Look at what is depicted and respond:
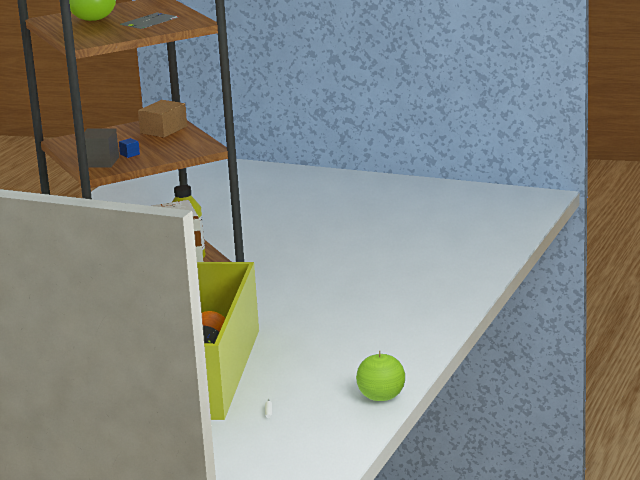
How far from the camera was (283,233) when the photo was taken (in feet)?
10.12

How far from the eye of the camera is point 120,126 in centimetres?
297.6

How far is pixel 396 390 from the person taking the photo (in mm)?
2435

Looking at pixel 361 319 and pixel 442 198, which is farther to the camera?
pixel 442 198

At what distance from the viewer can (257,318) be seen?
8.824 feet

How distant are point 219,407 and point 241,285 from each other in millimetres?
232

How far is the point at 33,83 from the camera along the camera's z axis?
2880 millimetres

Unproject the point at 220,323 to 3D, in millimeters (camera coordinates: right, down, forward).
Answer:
(-155, 130, 2605)

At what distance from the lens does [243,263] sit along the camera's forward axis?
104.63 inches

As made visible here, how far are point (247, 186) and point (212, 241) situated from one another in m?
0.28

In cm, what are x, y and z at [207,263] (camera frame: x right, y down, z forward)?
(-17.9, 3.7, 266.5)

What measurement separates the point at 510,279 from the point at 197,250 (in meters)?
0.54

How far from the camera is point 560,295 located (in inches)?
129.87

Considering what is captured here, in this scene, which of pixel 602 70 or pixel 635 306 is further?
pixel 602 70

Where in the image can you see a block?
[101, 147]

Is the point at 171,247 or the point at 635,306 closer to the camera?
the point at 171,247

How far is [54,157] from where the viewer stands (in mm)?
2860

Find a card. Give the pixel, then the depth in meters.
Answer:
(149,20), 2.786 meters

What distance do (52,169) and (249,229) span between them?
2.67 metres
